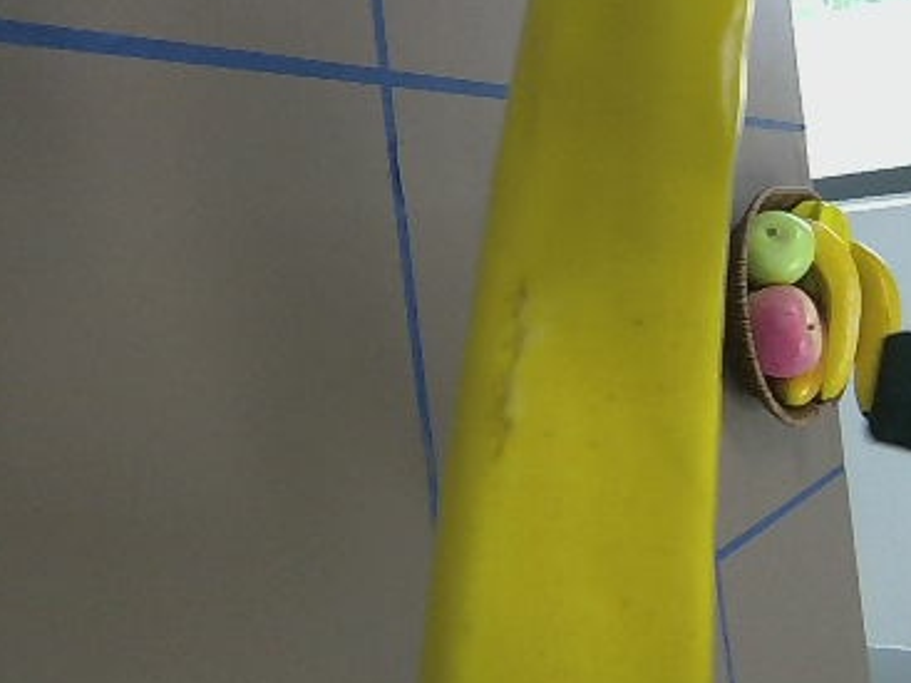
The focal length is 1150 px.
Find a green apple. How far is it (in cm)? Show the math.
Location: (780, 244)
Edges: (781, 212), (781, 284)
Size in pixels = 284 - 212 = 72 px
Real size ≈ 6.8 cm
Distance from the camera = focal length × real size / size in pixels = 1150 × 6.8 / 72 = 108.6 cm
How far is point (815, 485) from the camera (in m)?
1.258
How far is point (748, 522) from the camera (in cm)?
108.7
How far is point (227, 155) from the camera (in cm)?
57.6
